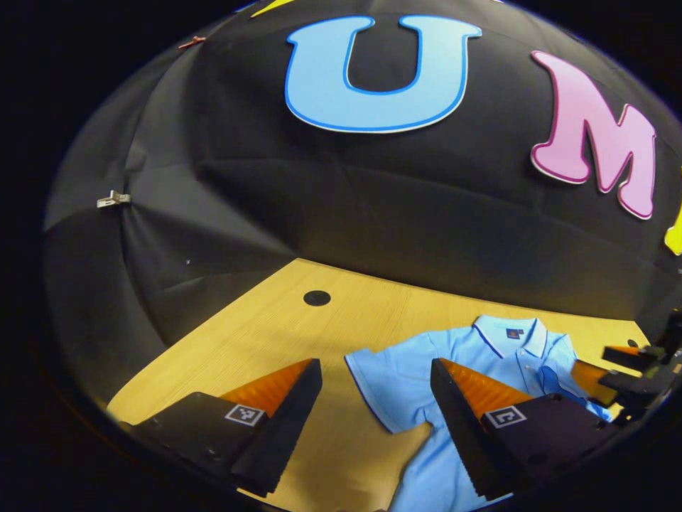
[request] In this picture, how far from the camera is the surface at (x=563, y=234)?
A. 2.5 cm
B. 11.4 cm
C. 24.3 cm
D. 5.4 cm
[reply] C
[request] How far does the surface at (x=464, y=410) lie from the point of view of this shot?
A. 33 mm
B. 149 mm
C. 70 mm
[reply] C
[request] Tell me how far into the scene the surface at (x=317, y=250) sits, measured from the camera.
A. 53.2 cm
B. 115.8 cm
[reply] A
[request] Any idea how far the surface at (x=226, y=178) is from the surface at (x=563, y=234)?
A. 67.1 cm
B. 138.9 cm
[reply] A
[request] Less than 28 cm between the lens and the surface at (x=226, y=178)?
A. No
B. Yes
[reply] A
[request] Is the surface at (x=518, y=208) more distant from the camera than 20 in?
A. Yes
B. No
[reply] B
